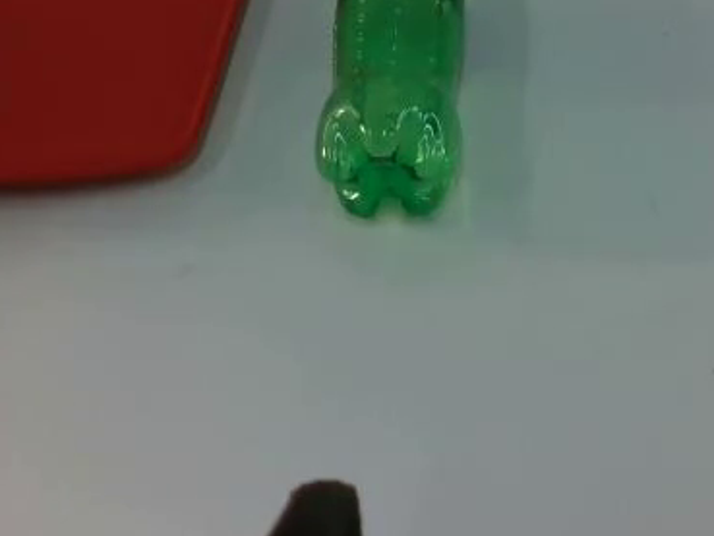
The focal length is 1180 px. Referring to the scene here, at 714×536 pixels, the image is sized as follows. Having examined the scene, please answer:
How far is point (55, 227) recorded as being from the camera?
527 mm

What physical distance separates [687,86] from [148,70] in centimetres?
25.9

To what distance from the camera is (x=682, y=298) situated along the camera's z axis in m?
0.470

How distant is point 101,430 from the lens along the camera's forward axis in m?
0.458

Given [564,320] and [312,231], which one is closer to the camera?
[564,320]

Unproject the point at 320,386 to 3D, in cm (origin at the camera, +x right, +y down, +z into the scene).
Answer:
(-1.4, 4.6, 46.0)

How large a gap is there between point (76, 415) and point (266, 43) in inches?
8.71

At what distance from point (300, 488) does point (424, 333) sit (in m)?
0.082

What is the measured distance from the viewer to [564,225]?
0.500 m

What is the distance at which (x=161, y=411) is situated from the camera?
46.1 centimetres

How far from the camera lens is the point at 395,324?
0.476 metres

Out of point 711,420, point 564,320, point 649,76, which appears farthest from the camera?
point 649,76

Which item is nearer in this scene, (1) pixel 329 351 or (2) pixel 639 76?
(1) pixel 329 351

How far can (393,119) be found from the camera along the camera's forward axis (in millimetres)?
480

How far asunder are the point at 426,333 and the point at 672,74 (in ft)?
0.616

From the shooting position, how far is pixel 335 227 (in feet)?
1.676

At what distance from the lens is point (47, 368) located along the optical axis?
479 millimetres

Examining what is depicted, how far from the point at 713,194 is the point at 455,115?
0.116 m

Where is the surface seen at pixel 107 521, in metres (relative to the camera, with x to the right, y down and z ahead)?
(-0.089, 0.091, 0.434)

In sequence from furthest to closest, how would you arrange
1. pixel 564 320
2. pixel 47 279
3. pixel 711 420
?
pixel 47 279 > pixel 564 320 > pixel 711 420

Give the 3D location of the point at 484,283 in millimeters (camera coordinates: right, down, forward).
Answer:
(53, 6, 484)

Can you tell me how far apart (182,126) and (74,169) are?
0.054 metres
